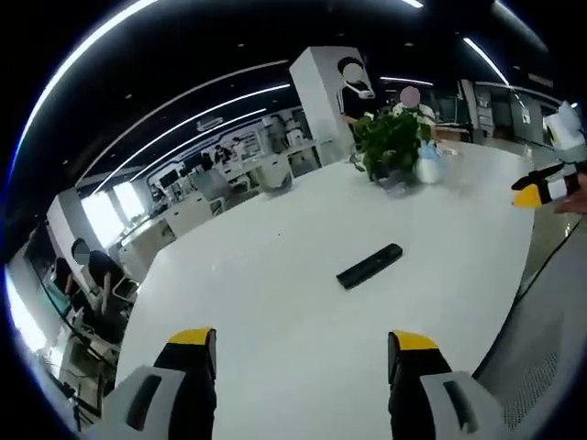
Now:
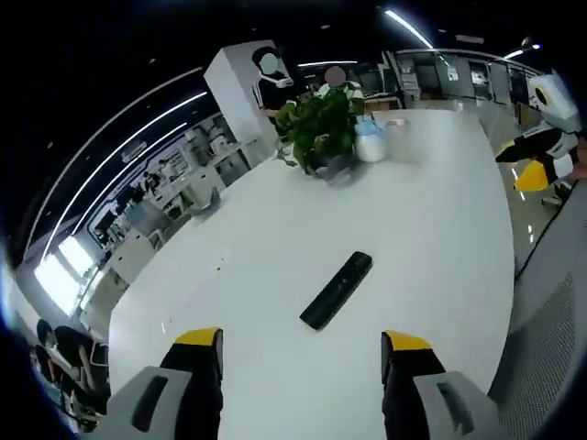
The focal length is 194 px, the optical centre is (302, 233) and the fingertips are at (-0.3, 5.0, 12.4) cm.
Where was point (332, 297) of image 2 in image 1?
[366, 268]
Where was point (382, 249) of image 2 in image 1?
[413, 248]
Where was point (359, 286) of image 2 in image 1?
[388, 267]
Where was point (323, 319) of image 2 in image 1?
[355, 282]
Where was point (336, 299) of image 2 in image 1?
[368, 271]
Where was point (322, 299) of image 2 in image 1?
[358, 267]
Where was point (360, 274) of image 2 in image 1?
[391, 259]
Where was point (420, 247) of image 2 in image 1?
[443, 254]
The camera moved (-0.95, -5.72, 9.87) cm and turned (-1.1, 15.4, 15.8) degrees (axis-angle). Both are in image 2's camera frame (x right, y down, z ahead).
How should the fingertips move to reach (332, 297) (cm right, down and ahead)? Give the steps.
In image 1: (366, 268)
Lens distortion: small
Corrected for the turn = (366, 268) rotated by (1.1, -15.4, -15.8) degrees = (318, 252)
Shift in y = 252 − 297 = -45 px
Pixels from centre = 252 − 233 = 19 px
Depth = (focal length × move down − pixels from centre × move ahead) / shift = (194 × (-5.72) − 19 × 9.87) / (-45) = (-1109.68 − 187.53) / (-45) = -1297.21 / (-45) = 28.8 cm
Right of the camera ≈ 4.7 cm
Down from the camera ≈ 10.0 cm
Offset = (right, down, depth) − fingertips = (4.7, 10.0, 28.8) − (-0.3, 5.0, 12.4) = (5.0, 5.0, 16.4) cm
Between the fingers? no
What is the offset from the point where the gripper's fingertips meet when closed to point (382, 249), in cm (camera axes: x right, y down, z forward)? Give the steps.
In image 1: (413, 248)
Lens distortion: too large to triangulate
Estimated depth ≈ 32.2 cm
Right of the camera ≈ 14.0 cm
Down from the camera ≈ 2.9 cm
Offset = (right, down, depth) − fingertips = (14.0, 2.9, 32.2) − (-0.3, 5.0, 12.4) = (14.3, -2.1, 19.8) cm
Between the fingers? no
